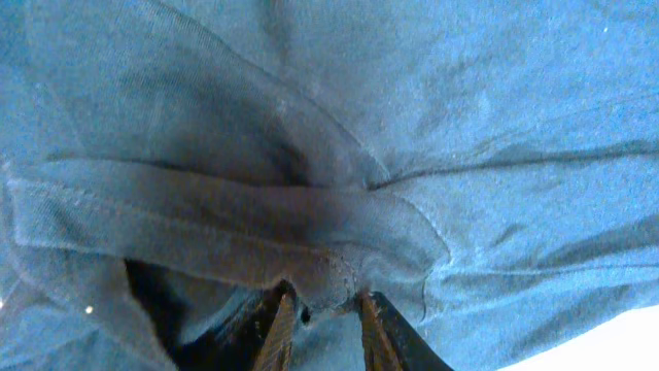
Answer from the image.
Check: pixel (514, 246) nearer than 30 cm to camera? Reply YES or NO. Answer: YES
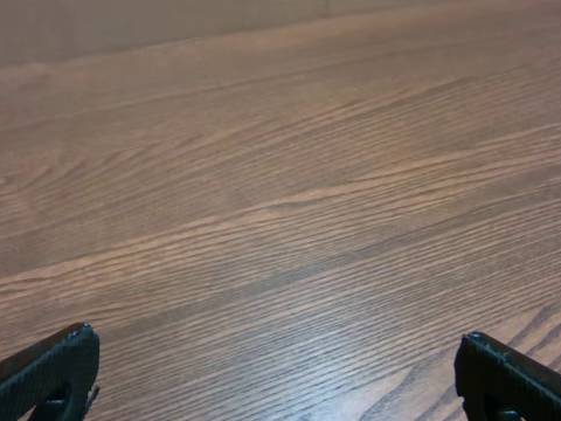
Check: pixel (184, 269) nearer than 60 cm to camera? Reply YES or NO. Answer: YES
